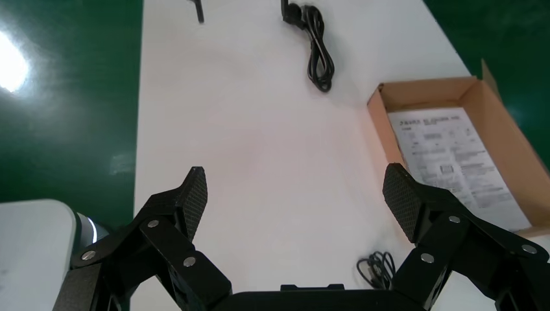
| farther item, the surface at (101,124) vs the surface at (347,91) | the surface at (101,124) |
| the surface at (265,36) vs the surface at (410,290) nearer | the surface at (410,290) |
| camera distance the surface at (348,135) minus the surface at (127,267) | 14 inches |
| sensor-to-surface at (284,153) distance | 16 inches |
